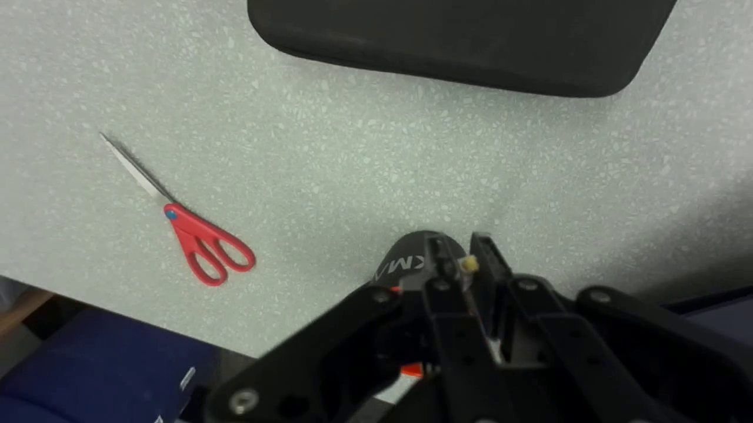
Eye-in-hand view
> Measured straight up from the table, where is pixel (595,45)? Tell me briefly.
It's 5.0 centimetres up.
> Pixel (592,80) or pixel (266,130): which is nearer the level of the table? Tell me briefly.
Pixel (266,130) is lower.
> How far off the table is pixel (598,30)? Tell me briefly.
Its height is 5.0 centimetres.
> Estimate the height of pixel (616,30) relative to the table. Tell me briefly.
It's 4.9 centimetres up.
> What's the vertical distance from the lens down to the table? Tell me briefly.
The camera is at 31.1 centimetres.
